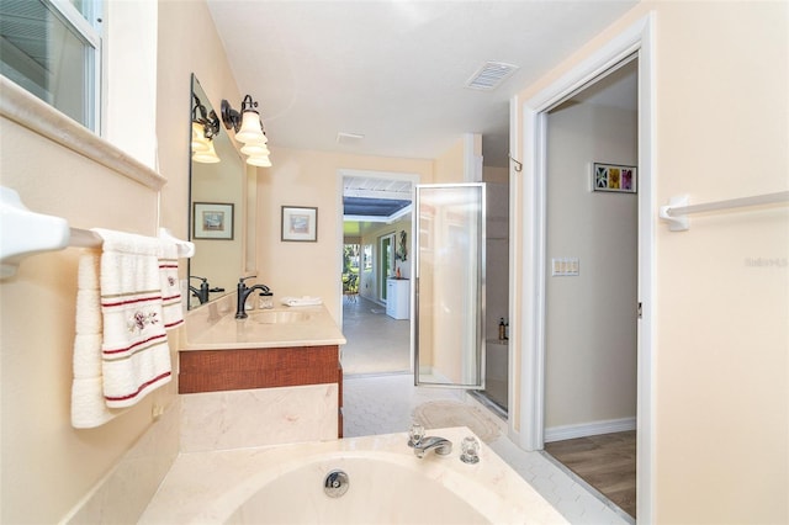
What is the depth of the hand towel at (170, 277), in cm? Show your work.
Opposite edges: (166, 238), (173, 329)
True size: about 23.6 cm
Apparent size = sqrt((173 - 166)^2 + (329 - 238)^2) = 91 px
Focal length: about 340 px
Depth = focal length * true size / apparent size = 340 * 23.6 / 91 = 88.2 cm
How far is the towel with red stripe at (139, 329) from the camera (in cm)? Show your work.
Opposite edges: (125, 232), (132, 405)
True size: about 33.3 cm
Apparent size = sqrt((132 - 125)^2 + (405 - 232)^2) = 173 px
Depth = focal length * true size / apparent size = 340 * 33.3 / 173 = 65.4 cm
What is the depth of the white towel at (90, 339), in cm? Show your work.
Opposite edges: (97, 254), (97, 427)
True size: about 30.5 cm
Apparent size = 427 - 254 = 173 px
Depth = focal length * true size / apparent size = 340 * 30.5 / 173 = 59.9 cm
